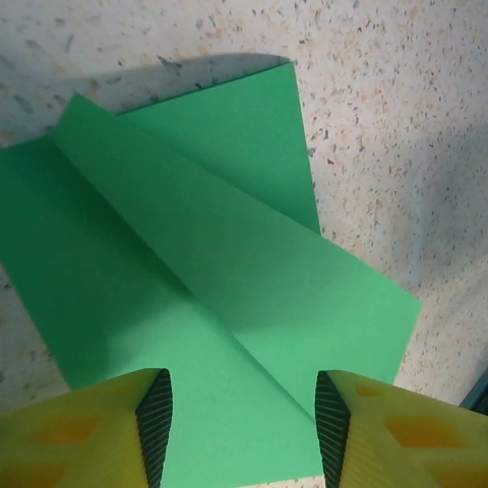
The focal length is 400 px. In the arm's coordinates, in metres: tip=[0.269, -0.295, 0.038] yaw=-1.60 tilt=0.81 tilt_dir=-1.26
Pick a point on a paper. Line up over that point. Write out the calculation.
Paper: at (197, 264)
Going straight down, the gripper lands at: (180, 350)
Error right in the picture: about 0.002 m
Error up in the picture: about 0.026 m
Picture right, in the arm's axes = (cos(yaw), sin(yaw)) = (cos(-1.60), sin(-1.60)) = (-0.029, -1.000)
Picture up, in the arm's axes = (-sin(yaw), cos(yaw)) = (1.000, -0.029)
Move = error right * picture right + error up * picture up = 0.002 * (-0.029, -1.000) + 0.026 * (1.000, -0.029) = (0.026, -0.003) m
Target = tip + move = (0.269, -0.295) + (0.026, -0.003) = (0.295, -0.298) m
Distance to move = sqrt(0.026^2 + (-0.003)^2) = 0.026 m
Already lined up (within 0.02 m)? 0.026 >= 0.02, so no
